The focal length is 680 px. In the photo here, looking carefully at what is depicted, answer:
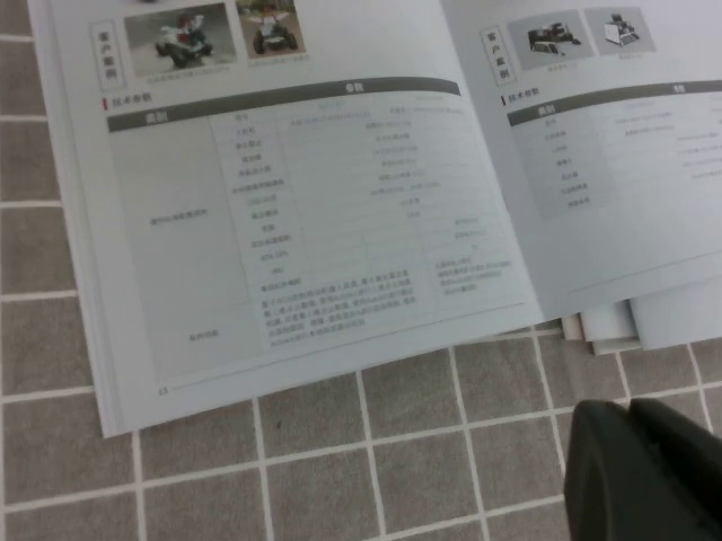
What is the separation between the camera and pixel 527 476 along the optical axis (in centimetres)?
33.4

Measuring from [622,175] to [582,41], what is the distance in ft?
0.286

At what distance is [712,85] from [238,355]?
1.103 feet

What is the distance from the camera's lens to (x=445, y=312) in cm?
33.7

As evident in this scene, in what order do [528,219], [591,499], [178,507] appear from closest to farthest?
[591,499] → [178,507] → [528,219]

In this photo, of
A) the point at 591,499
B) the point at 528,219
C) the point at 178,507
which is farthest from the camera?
the point at 528,219

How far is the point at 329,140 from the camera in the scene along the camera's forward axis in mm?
350

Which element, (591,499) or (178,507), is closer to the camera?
(591,499)

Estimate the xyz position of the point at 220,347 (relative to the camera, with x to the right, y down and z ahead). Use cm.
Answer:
(-6.1, 3.1, 30.5)

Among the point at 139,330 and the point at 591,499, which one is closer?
the point at 591,499

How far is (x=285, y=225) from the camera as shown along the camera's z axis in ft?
1.082

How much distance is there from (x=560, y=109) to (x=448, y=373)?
170 millimetres

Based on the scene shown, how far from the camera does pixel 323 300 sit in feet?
1.062

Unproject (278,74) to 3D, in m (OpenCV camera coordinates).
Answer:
(-0.040, -0.106, 0.352)

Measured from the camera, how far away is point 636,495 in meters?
0.081

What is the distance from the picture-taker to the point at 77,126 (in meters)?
0.319

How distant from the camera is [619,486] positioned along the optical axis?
0.273 feet

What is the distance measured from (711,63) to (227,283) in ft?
1.109

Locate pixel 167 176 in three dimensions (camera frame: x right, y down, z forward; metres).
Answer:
(-0.089, -0.049, 0.322)

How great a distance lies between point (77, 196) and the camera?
309 mm

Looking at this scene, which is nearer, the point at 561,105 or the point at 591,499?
the point at 591,499

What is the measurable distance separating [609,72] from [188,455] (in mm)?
320

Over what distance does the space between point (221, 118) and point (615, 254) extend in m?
0.220
